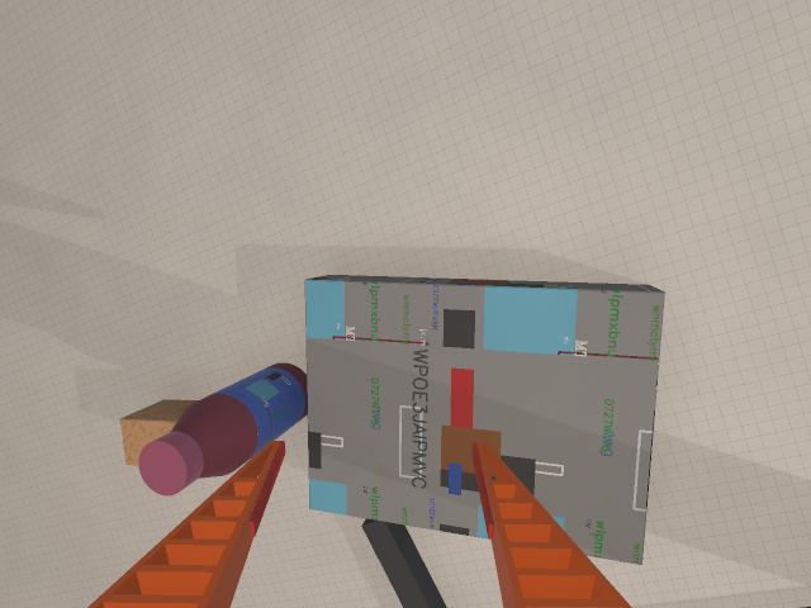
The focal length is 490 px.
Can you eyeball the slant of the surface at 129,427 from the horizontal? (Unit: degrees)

Approx. 1 degree.

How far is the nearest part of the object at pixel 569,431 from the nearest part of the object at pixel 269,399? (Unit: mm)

Approx. 15 millimetres.

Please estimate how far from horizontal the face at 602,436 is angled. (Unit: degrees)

Approx. 0 degrees.

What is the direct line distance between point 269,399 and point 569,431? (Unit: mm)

Approx. 186 millimetres.

